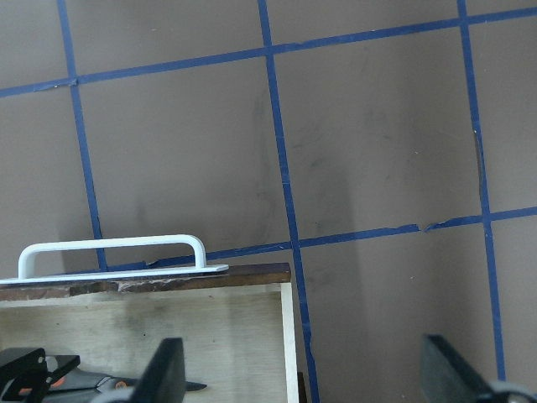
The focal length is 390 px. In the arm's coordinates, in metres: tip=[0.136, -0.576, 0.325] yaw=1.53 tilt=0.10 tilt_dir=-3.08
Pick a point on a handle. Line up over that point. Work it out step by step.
Handle: at (27, 259)
Spot straight below the gripper: (289, 274)
Gap right in the image: about -0.234 m
Gap up in the image: about 0.012 m
Image right, in the arm's axes = (cos(yaw), sin(yaw)) = (cos(1.53), sin(1.53)) = (0.041, 0.999)
Image up, in the arm's axes = (-sin(yaw), cos(yaw)) = (-0.999, 0.041)
Move = gap right * image right + gap up * image up = -0.234 * (0.041, 0.999) + 0.012 * (-0.999, 0.041) = (-0.022, -0.233) m
Target = tip + move = (0.136, -0.576) + (-0.022, -0.233) = (0.114, -0.809) m
Distance to move = sqrt((-0.022)^2 + (-0.233)^2) = 0.234 m
Lined up before the move (within 0.02 m)? 0.234 >= 0.02, so no
